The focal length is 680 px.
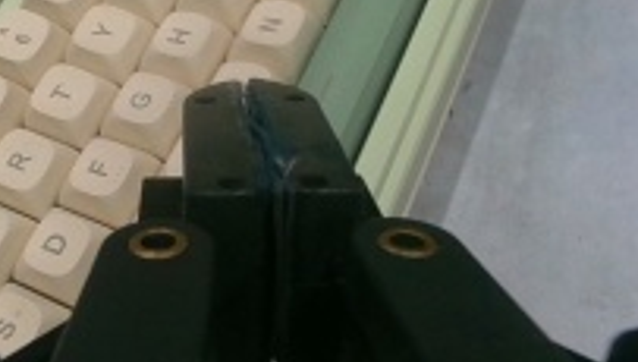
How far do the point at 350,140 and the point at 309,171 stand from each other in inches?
2.34

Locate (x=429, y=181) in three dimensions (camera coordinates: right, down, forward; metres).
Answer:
(0.025, 0.000, 0.168)

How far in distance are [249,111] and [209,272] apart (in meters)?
0.04

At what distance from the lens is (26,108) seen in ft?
0.49

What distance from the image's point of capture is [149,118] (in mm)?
145

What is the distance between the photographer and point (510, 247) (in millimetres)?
159

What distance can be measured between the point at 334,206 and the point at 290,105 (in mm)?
26

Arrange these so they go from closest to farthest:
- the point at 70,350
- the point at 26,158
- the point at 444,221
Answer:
the point at 70,350 < the point at 26,158 < the point at 444,221

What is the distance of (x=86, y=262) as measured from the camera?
13.3cm

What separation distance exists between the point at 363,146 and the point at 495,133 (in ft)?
0.13

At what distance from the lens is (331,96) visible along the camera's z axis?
0.482 feet

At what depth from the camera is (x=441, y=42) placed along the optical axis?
0.16 m

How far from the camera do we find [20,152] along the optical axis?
0.468 ft

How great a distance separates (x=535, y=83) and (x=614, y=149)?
24mm

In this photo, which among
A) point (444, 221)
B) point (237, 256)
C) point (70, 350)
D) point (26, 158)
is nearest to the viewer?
point (70, 350)

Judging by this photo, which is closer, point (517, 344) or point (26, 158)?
point (517, 344)

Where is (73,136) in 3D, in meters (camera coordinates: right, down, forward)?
(-0.055, -0.010, 0.148)

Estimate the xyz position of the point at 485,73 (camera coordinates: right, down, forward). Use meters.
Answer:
(0.041, -0.027, 0.181)

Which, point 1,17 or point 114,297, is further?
point 1,17

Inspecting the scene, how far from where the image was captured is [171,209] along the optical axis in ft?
0.30

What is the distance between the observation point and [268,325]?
0.294ft

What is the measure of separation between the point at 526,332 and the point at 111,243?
44 mm
